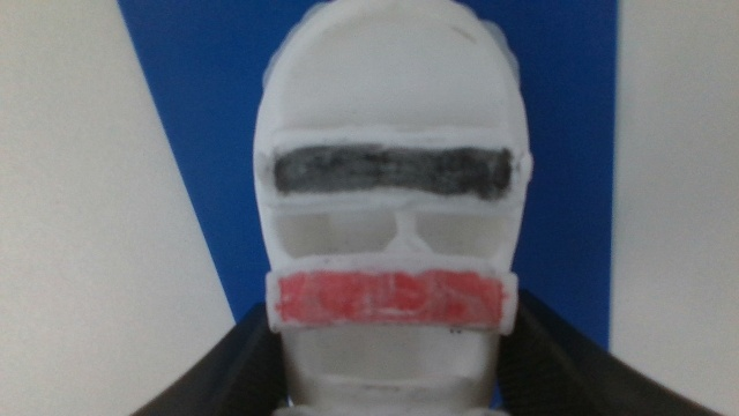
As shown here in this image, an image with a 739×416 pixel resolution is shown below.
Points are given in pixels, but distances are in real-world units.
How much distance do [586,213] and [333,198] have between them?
89 mm

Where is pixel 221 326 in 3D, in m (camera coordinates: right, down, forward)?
(-0.051, 0.038, 0.173)

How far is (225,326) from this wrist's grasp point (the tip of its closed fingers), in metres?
0.077

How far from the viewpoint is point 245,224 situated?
157 mm

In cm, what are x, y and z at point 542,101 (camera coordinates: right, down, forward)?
(4.5, -3.0, 14.2)

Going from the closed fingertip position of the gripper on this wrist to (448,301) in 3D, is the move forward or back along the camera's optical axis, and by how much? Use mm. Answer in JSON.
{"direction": "back", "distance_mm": 18}

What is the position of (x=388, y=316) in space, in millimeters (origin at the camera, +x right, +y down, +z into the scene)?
(3, 20, 100)

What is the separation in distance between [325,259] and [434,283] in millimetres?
22

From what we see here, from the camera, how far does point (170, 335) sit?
175 millimetres

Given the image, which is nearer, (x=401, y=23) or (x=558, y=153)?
(x=401, y=23)

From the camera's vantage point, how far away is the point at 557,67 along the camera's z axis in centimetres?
13.9

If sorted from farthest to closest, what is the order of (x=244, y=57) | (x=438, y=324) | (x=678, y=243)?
(x=678, y=243) > (x=244, y=57) > (x=438, y=324)

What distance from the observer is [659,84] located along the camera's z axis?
0.460 ft

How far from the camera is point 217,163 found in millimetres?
148

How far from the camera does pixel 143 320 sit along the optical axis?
0.564 feet

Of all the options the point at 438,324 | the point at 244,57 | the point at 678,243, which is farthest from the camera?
the point at 678,243

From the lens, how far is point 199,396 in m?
0.079

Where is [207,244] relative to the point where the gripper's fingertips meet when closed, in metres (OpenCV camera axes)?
(-0.055, -0.018, 0.041)

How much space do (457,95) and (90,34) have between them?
0.097m

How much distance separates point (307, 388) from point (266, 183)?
0.139 feet

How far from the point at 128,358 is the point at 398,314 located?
0.121 m

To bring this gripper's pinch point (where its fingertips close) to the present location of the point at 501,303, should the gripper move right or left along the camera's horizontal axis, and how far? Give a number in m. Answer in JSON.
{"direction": "right", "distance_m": 0.022}

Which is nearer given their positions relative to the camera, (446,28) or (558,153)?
(446,28)

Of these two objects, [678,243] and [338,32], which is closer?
[338,32]

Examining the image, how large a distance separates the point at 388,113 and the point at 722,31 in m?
0.097

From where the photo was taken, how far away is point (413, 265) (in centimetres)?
10.0

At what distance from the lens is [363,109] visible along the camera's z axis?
10.4cm
